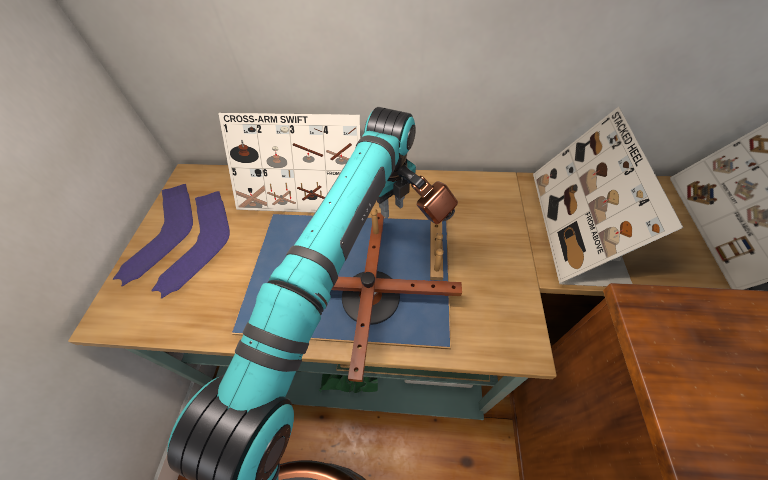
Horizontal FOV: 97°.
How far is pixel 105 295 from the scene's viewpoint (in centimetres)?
97.0

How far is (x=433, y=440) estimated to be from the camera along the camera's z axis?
143.8 centimetres

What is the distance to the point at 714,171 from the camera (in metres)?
1.02

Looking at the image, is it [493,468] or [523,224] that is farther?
[493,468]

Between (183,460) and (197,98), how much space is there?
3.411 ft

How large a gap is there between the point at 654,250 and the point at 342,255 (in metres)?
0.96

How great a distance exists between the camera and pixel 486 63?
91.2 centimetres

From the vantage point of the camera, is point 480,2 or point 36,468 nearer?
point 480,2

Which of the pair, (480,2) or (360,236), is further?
(360,236)

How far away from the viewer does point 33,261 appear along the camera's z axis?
33.26 inches

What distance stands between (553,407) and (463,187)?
719 millimetres

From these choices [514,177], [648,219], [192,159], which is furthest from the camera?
[192,159]

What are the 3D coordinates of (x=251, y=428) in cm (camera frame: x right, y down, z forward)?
(-15.0, 21.3, 38.6)

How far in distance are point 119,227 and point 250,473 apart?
1036 millimetres

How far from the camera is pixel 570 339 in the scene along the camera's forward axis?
0.91m

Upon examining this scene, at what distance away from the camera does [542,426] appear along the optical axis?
1067 millimetres

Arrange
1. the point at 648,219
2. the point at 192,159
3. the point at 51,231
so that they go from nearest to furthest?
the point at 648,219 < the point at 51,231 < the point at 192,159

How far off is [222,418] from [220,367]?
138.6 centimetres

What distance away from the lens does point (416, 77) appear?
95.9 centimetres

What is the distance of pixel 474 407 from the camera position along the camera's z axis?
145.0cm

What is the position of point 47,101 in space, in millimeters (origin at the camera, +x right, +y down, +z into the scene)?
(-848, -349, 861)

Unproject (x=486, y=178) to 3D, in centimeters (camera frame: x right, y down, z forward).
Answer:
(35.2, -21.1, 117.2)

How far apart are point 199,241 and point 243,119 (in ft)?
1.30
